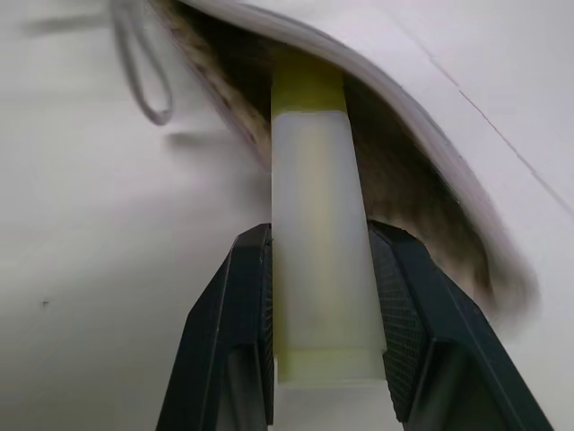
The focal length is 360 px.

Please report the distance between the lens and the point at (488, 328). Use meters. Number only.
0.06

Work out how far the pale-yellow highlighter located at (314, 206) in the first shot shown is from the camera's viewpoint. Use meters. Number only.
0.09

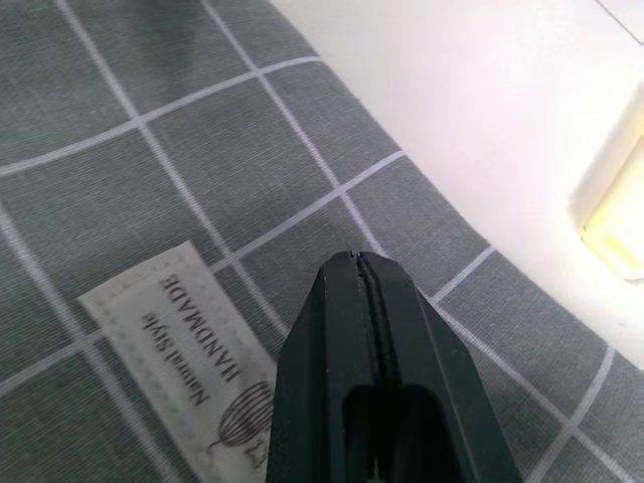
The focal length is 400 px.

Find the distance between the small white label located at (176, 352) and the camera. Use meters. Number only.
0.09

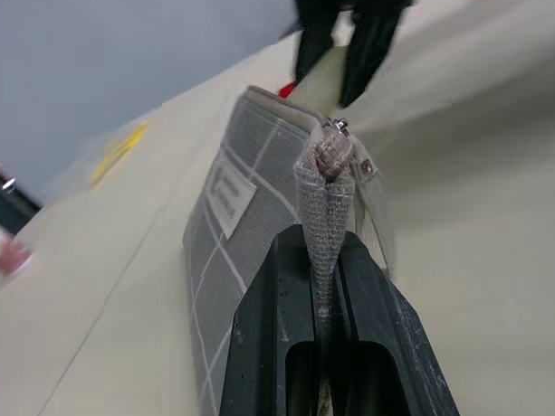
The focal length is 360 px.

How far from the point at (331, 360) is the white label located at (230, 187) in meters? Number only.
0.13

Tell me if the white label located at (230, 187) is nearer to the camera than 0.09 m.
no

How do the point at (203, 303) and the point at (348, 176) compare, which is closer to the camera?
point at (348, 176)

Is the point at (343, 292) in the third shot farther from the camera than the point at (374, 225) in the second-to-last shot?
no

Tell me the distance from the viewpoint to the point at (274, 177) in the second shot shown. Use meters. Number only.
0.11

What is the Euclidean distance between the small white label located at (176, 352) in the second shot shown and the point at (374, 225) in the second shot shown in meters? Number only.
0.06

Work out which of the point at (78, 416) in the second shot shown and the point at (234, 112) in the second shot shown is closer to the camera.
point at (78, 416) in the second shot shown

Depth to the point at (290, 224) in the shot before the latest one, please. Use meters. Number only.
0.10

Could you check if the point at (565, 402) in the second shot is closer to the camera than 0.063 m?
no

